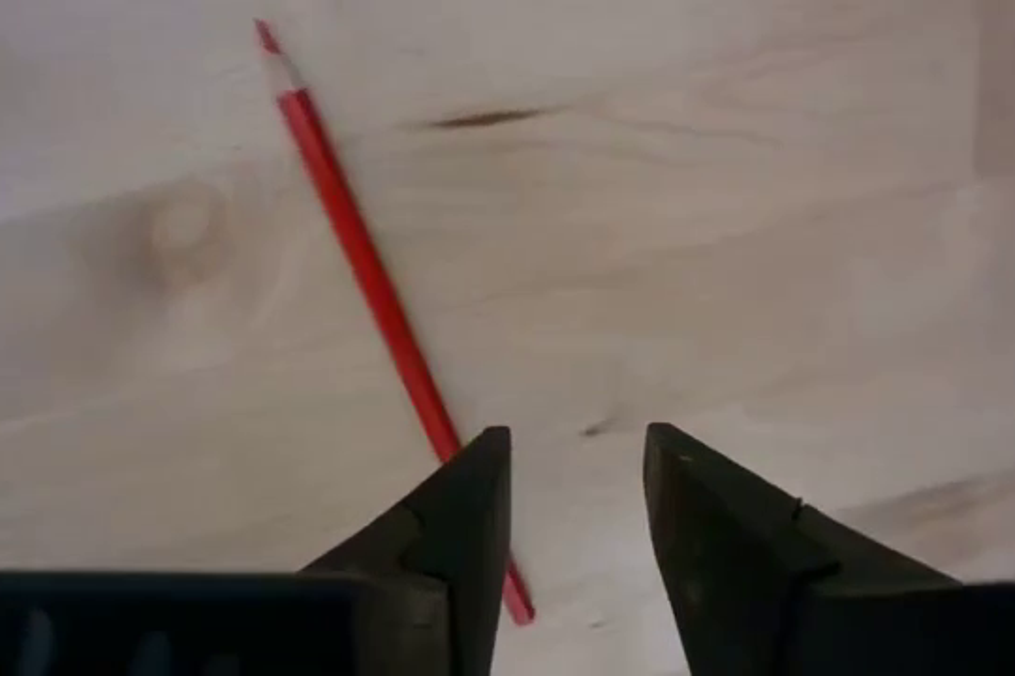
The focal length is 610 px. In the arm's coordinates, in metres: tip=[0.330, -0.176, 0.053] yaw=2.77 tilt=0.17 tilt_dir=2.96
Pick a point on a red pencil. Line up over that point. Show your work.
Red pencil: at (296, 102)
Going straight down, the gripper lands at: (507, 342)
Gap right in the picture ≈ -0.050 m
Gap up in the picture ≈ 0.062 m
Picture right, in the arm's axes = (cos(yaw), sin(yaw)) = (cos(2.77), sin(2.77)) = (-0.932, 0.363)
Picture up, in the arm's axes = (-sin(yaw), cos(yaw)) = (-0.363, -0.932)
Move = gap right × picture right + gap up × picture up = -0.050 × (-0.932, 0.363) + 0.062 × (-0.363, -0.932) = (0.024, -0.076) m
New position = tip + move = (0.330, -0.176) + (0.024, -0.076) = (0.354, -0.252) m
Distance to move = √(0.024² + (-0.076)²) = 0.080 m
Lined up to begin with (within 0.02 m)? 0.080 ≥ 0.02, so no
